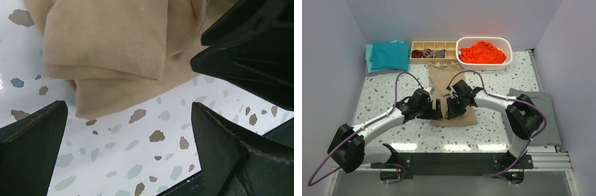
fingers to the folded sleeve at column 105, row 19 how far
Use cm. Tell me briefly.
approx 6.6 centimetres
